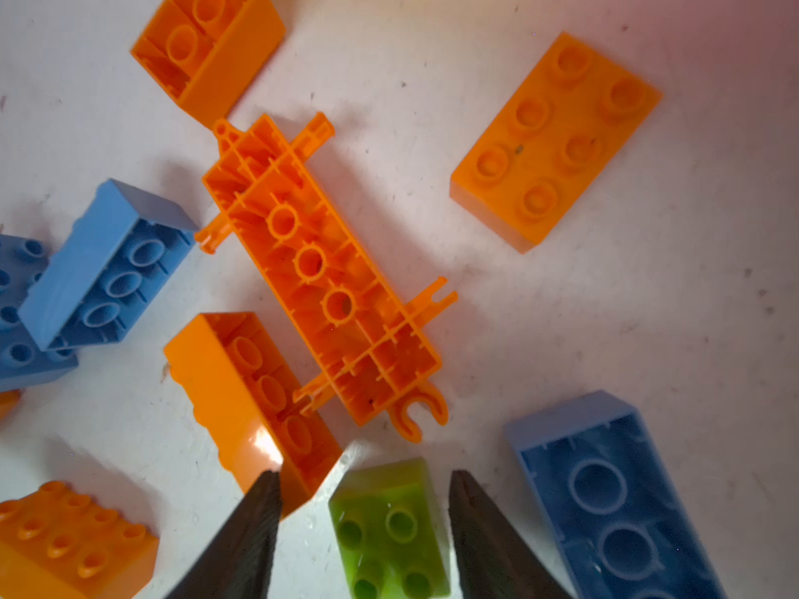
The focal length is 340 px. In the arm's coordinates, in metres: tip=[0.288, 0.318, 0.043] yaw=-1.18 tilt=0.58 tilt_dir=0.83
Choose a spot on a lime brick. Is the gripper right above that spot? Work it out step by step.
Lime brick: at (389, 522)
Going straight down, the gripper lands at: (379, 448)
Offset right in the picture ≈ 0.008 m
Offset up in the picture ≈ -0.013 m
Picture right, in the arm's axes = (cos(yaw), sin(yaw)) = (cos(-1.18), sin(-1.18)) = (0.381, -0.925)
Picture up, in the arm's axes = (-sin(yaw), cos(yaw)) = (0.925, 0.381)
Move = offset right · picture right + offset up · picture up = 0.008 · (0.381, -0.925) + (-0.013) · (0.925, 0.381) = (-0.009, -0.012) m
Goal = tip + move = (0.288, 0.318) + (-0.009, -0.012) = (0.279, 0.306) m
Length of the move = √((-0.009)² + (-0.012)²) = 0.015 m
Lined up (within 0.02 m)? 0.015 < 0.02, so yes
